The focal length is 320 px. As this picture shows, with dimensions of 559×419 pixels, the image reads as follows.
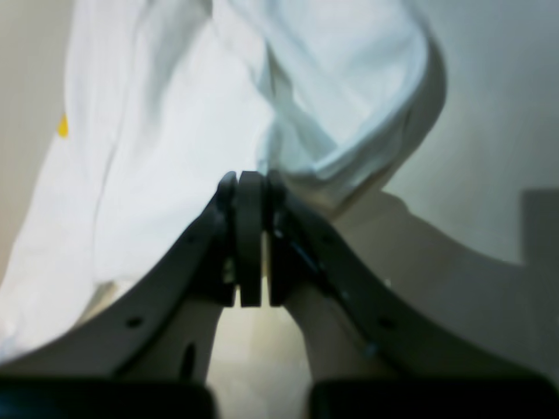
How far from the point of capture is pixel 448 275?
0.484 feet

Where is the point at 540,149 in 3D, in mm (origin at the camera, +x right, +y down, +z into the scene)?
(101, -23, 122)

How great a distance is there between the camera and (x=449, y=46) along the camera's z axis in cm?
12.9

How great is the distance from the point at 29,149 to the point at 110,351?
35.1cm

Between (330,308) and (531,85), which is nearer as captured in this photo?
(330,308)

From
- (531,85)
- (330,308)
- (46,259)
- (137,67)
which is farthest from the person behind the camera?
(46,259)

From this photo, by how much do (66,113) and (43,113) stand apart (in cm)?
4.6

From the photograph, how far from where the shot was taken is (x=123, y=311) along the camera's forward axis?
62mm

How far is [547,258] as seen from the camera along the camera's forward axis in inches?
5.02

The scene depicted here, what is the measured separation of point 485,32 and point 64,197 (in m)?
0.330

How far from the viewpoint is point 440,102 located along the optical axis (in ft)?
0.445

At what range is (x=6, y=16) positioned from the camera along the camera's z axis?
0.957ft

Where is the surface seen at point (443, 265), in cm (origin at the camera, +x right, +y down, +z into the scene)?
(7.6, 2.6, 14.8)

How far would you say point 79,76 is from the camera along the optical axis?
0.245 meters

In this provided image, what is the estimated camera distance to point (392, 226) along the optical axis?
0.155m

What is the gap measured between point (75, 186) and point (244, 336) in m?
0.197

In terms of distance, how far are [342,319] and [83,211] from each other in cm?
28.7

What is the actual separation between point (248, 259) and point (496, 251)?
4.34 inches

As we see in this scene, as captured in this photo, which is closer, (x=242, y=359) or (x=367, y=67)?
(x=367, y=67)

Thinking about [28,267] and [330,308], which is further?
[28,267]

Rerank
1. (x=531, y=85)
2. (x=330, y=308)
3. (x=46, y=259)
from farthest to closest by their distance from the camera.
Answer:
(x=46, y=259) → (x=531, y=85) → (x=330, y=308)

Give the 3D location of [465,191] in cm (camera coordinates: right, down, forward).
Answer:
(8.1, -0.8, 13.8)

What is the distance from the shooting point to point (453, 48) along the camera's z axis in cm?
12.9
